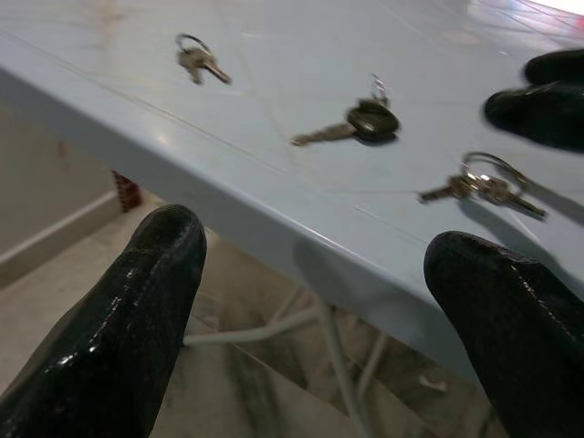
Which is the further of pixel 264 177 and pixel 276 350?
pixel 276 350

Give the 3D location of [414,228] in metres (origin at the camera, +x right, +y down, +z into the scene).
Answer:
(0.066, 0.007, 0.203)

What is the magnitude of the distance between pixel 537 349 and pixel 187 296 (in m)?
0.072

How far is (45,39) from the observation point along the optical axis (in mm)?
307

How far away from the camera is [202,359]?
877mm

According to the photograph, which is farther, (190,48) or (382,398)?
(382,398)

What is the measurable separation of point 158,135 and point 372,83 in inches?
7.44

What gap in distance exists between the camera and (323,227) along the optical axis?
0.196m

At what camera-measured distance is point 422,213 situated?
0.212 metres

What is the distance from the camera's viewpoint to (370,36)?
0.411m

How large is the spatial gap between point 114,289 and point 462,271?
0.244 ft

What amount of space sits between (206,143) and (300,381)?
2.529 feet

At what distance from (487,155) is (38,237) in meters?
1.030

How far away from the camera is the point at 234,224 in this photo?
219 mm

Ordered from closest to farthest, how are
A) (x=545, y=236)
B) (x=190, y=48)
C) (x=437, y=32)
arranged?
1. (x=545, y=236)
2. (x=190, y=48)
3. (x=437, y=32)

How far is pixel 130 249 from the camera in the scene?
0.076 meters

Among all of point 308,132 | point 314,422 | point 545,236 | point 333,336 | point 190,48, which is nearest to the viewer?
point 545,236

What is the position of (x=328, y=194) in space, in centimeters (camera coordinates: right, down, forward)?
(1.9, -1.2, 21.4)

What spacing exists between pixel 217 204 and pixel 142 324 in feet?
0.513

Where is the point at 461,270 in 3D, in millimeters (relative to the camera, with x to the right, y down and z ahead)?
(40, 13, 88)

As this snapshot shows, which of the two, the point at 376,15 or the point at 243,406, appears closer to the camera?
the point at 376,15

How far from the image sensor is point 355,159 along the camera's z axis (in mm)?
241

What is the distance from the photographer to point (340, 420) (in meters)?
0.824
